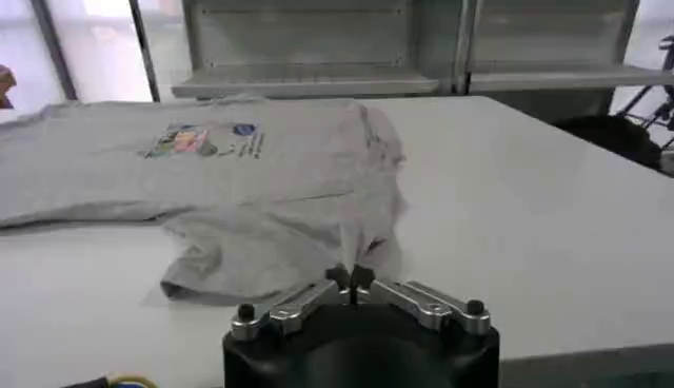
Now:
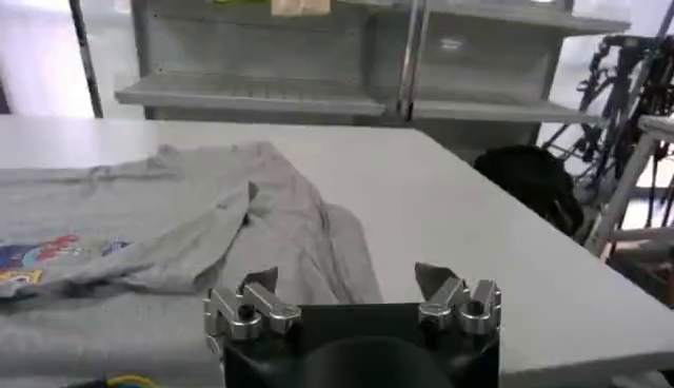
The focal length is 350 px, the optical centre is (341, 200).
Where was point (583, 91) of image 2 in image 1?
[667, 49]
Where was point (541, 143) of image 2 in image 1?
[616, 112]
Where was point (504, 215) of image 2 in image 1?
[608, 174]
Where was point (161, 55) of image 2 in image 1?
[212, 49]
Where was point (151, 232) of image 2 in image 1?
[222, 200]
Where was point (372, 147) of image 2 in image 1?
[437, 115]
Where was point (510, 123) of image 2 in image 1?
[576, 94]
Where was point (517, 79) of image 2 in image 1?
[585, 44]
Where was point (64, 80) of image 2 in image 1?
[127, 83]
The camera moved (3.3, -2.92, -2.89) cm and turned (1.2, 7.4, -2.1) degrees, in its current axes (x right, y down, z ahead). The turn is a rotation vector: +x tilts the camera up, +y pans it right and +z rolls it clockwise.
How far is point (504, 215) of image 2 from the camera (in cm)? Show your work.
Match in image 1: (608, 174)
Lens distortion: small
Corrected for the turn = (608, 174) rotated by (-1.2, -7.4, 2.1) degrees = (543, 191)
Shift in x = 543 − 504 = 39 px
Pixels from centre = 543 − 341 = 202 px
Depth = (focal length × move right − pixels from centre × move ahead) / shift = (350 × 3.3 − 202 × (-2.89)) / 39 = (1155 − (-583.78)) / 39 = 1738.78 / 39 = 44.6 cm
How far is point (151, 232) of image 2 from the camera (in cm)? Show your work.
Match in image 1: (222, 200)
Lens distortion: small
Corrected for the turn = (222, 200) rotated by (-1.2, -7.4, 2.1) degrees = (169, 202)
Shift in y = 202 − 232 = -30 px
Pixels from centre = 202 − 200 = 2 px
Depth = (focal length × move down − pixels from centre × move ahead) / shift = (350 × (-2.92) − 2 × (-2.89)) / (-30) = (-1022 − (-5.78)) / (-30) = -1016.22 / (-30) = 33.9 cm
